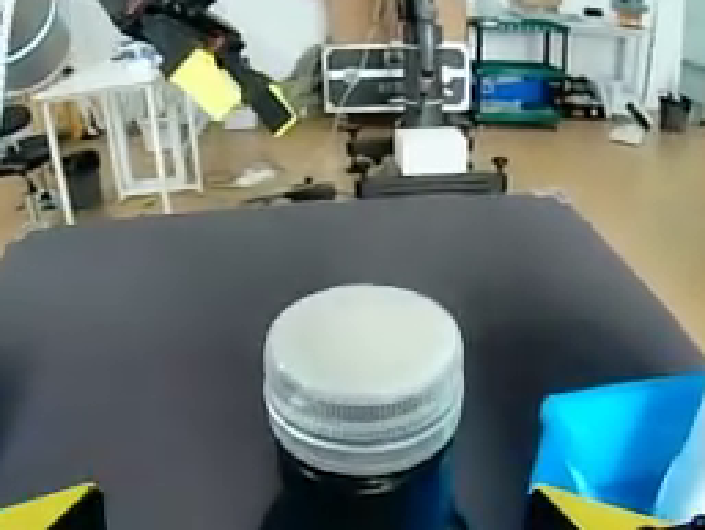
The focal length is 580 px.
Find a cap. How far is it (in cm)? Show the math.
Pixel: (363, 363)
Opposite edges: (264, 380), (462, 380)
Size in the image = 462 - 264 = 198 px
Physical size ≈ 3.7 cm
Distance from the camera = focal length * physical size / size in the image = 580 * 3.7 / 198 = 10.8 cm
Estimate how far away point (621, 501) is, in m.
0.289
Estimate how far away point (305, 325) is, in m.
0.115
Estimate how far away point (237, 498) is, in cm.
31.8
